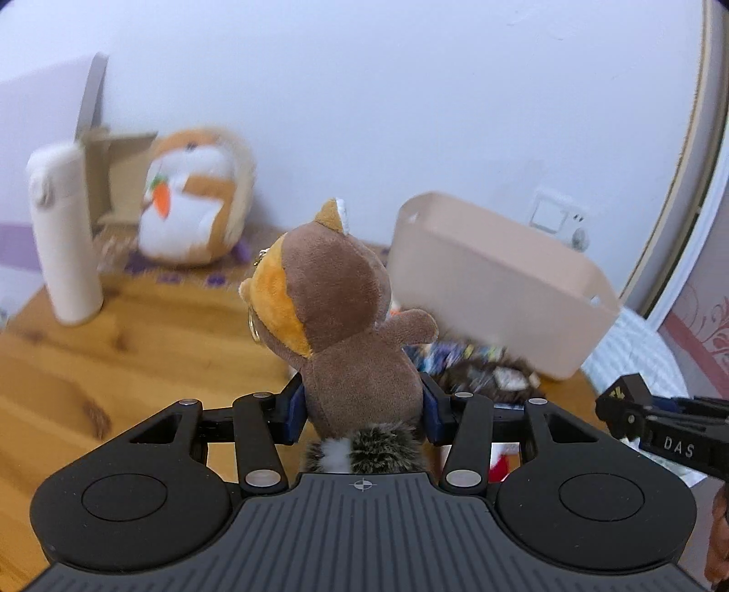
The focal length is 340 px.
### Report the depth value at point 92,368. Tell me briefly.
From the viewpoint of this photo, point 92,368 is 23.3 centimetres away.

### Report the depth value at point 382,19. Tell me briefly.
From the viewpoint of this photo, point 382,19 is 37.1 centimetres away.

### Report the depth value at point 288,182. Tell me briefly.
From the viewpoint of this photo, point 288,182 is 51.2 centimetres away.

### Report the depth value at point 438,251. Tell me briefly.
From the viewpoint of this photo, point 438,251 is 34.9 centimetres away.

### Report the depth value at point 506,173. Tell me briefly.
From the viewpoint of this photo, point 506,173 is 52.1 centimetres away.

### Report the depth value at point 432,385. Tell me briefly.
From the viewpoint of this photo, point 432,385 is 12.6 centimetres away.

